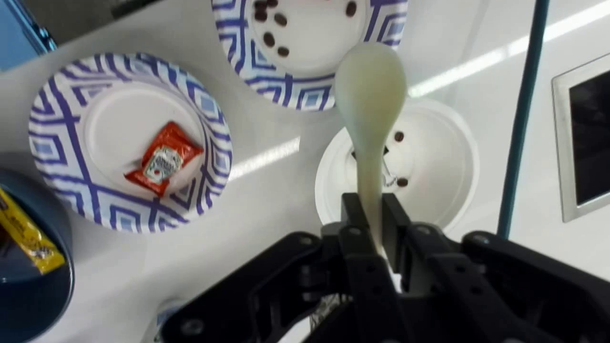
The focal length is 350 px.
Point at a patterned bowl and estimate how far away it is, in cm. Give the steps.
Position in the image: (56, 147)
Edge pixels: (129, 55), (132, 232)
Apparent span = √((132 - 129)² + (232 - 55)²) = 177 px
True span ≈ 14.9 cm
Distance = focal length × true span / apparent span = 350 × 14.9 / 177 = 29.5 cm
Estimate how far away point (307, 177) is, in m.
0.35
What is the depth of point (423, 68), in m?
0.33
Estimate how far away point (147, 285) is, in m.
0.37
